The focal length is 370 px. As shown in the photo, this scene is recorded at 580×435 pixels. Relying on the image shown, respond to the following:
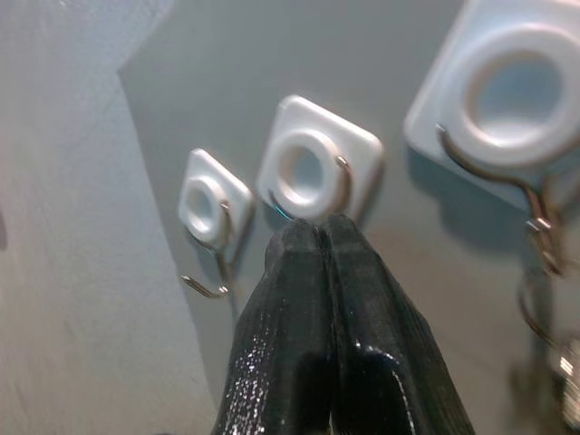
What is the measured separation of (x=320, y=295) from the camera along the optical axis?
0.066 meters

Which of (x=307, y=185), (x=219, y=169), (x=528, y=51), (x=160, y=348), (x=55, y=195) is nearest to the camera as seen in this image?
(x=528, y=51)

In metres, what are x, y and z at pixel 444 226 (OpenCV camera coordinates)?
(0.044, 0.004, 0.104)

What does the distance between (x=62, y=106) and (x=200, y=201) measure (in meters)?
0.192

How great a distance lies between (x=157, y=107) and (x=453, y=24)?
14.9 cm

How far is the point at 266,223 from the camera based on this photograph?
15.2cm

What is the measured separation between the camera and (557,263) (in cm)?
8.6

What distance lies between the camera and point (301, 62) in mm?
126

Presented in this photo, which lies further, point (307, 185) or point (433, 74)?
point (307, 185)

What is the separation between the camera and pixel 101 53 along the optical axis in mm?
229

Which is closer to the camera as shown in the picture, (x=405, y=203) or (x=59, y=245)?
(x=405, y=203)

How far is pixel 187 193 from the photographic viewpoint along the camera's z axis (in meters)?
0.173

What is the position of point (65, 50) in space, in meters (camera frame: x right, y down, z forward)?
(-0.159, -0.116, 0.264)

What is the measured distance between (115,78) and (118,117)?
2.3 centimetres

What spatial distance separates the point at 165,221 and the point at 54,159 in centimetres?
17.5

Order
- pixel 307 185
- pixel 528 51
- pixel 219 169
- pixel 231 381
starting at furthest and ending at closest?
pixel 219 169
pixel 307 185
pixel 528 51
pixel 231 381

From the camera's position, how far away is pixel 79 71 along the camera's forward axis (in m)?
0.254

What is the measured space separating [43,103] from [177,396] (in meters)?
0.260

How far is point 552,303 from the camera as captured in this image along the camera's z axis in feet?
0.294

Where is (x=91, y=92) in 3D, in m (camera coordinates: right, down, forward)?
(-0.131, -0.080, 0.246)

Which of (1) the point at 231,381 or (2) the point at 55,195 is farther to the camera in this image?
(2) the point at 55,195

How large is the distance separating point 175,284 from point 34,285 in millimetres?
307

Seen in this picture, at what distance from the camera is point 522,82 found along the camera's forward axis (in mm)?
80
